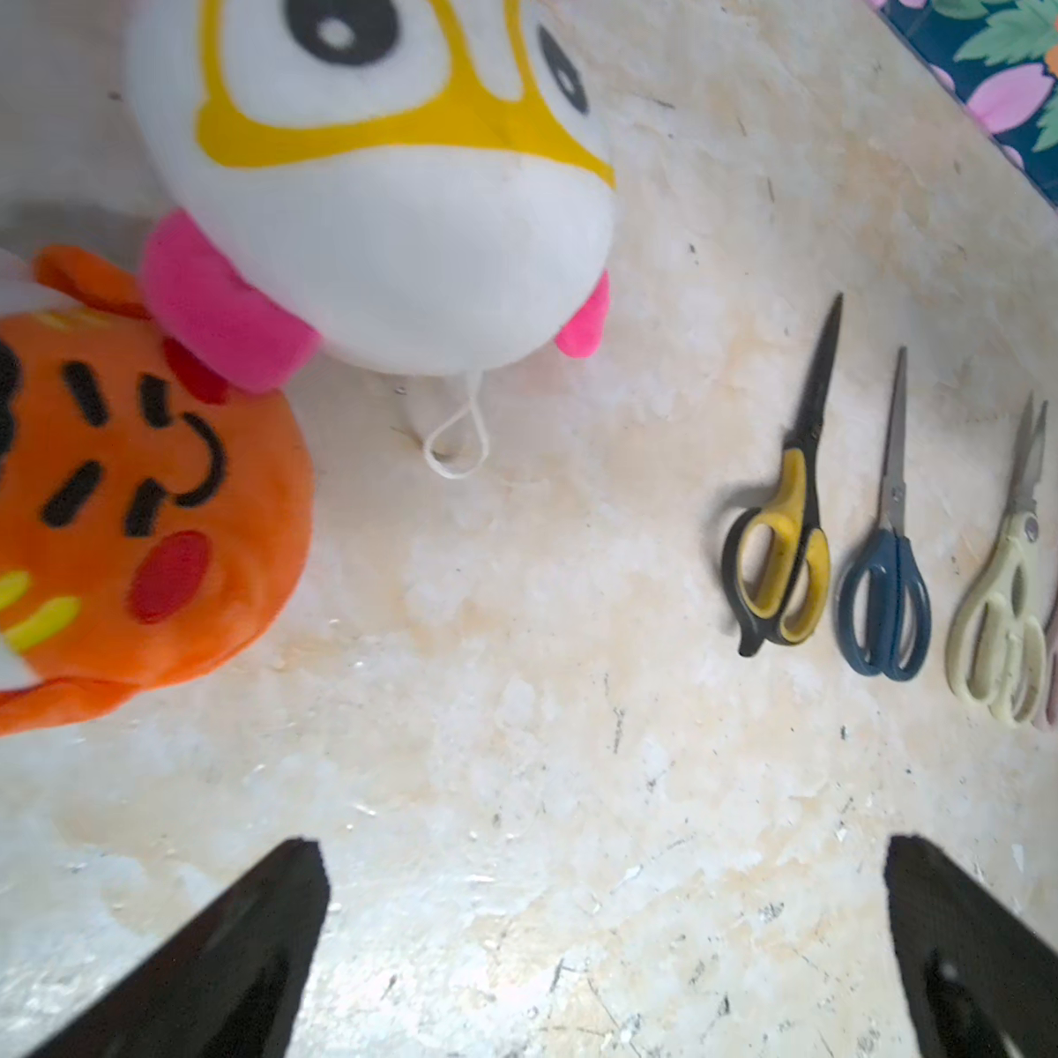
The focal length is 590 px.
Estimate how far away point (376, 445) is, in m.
0.197
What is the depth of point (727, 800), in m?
0.259
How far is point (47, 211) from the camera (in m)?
0.159
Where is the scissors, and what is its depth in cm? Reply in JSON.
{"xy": [886, 563], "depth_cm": 30.2}
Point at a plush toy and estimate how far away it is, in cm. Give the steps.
Pixel: (57, 504)
Edge pixels: (54, 249), (54, 725)
Size in pixels = 725 - 249 = 476 px
Real size ≈ 10.0 cm
Distance from the camera = focal length × real size / size in pixels = 590 × 10.0 / 476 = 12.4 cm
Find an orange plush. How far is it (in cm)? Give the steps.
Pixel: (128, 479)
Edge pixels: (107, 264), (137, 692)
Size in pixels = √((137 - 107)² + (692 - 264)²) = 429 px
Real size ≈ 9.3 cm
Distance from the camera = focal length × real size / size in pixels = 590 × 9.3 / 429 = 12.8 cm
